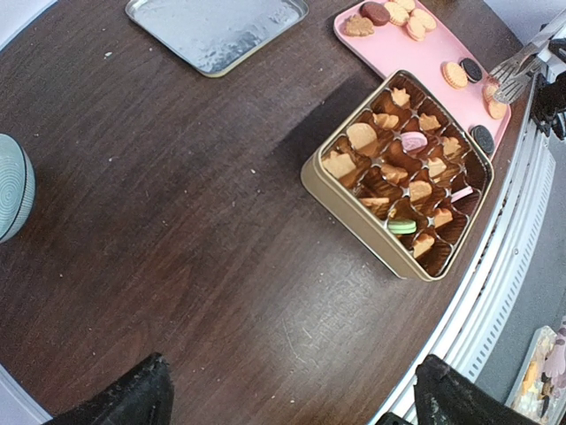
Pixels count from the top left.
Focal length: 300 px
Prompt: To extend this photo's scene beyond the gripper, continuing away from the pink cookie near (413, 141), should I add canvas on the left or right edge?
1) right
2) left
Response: 2)

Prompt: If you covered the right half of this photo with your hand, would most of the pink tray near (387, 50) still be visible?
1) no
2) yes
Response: 1)

